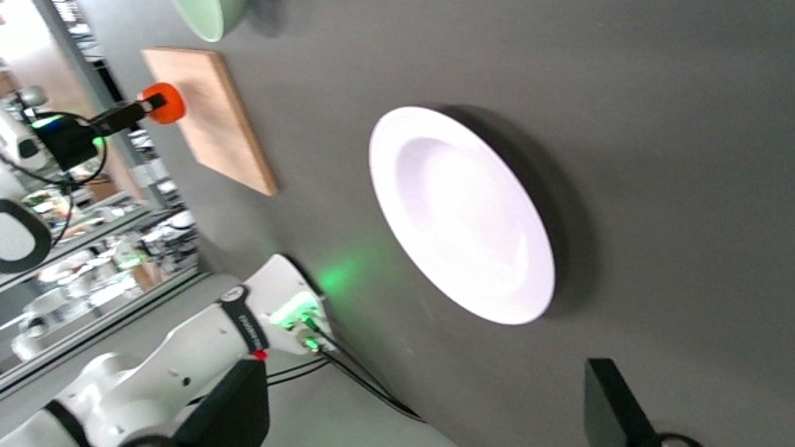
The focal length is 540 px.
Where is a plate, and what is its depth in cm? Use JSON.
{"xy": [464, 218], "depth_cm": 51.1}
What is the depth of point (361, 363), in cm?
103.2
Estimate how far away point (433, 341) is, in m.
0.727
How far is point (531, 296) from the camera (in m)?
0.450
